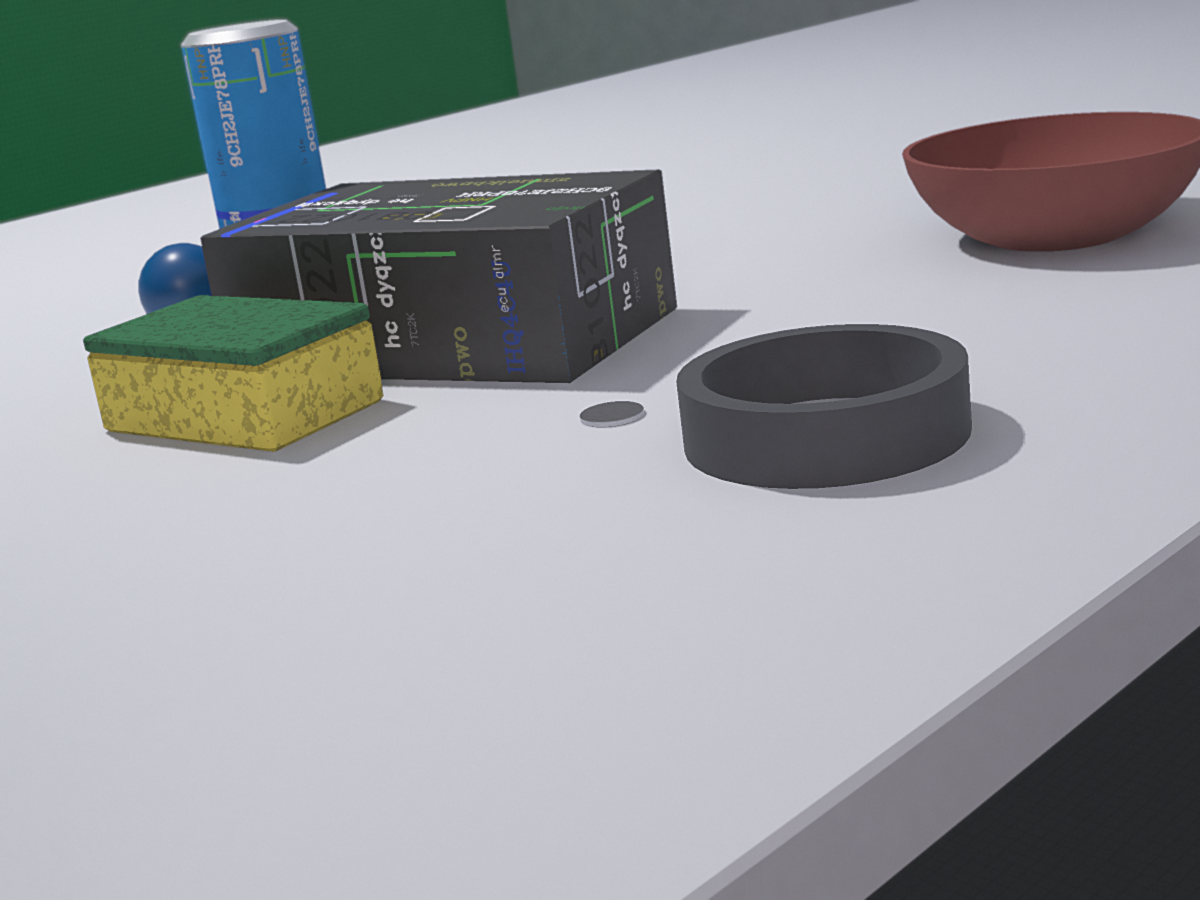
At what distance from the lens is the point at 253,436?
1.917 feet

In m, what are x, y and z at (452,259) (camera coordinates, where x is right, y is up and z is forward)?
(-0.056, 0.072, 0.621)

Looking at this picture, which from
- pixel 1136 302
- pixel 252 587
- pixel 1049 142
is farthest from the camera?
pixel 1049 142

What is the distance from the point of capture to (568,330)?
0.61m

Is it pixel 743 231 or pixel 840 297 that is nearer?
pixel 840 297

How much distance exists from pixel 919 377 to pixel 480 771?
0.804 feet

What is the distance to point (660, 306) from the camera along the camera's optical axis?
686mm

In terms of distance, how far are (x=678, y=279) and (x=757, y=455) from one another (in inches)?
10.89

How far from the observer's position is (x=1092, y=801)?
1.54 metres

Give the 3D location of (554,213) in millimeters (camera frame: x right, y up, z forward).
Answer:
(-17, 89, 619)

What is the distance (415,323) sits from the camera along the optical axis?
0.64 metres

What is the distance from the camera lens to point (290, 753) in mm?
371

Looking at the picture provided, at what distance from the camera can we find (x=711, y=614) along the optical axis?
412 millimetres

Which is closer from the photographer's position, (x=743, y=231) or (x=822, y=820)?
(x=822, y=820)

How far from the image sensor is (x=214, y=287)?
677mm

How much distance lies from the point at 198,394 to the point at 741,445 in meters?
0.21

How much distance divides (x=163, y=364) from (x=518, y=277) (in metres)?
0.13

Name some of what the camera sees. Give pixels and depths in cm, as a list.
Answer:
- coin [611, 414]: 56.9 cm
- box [469, 268]: 61.9 cm
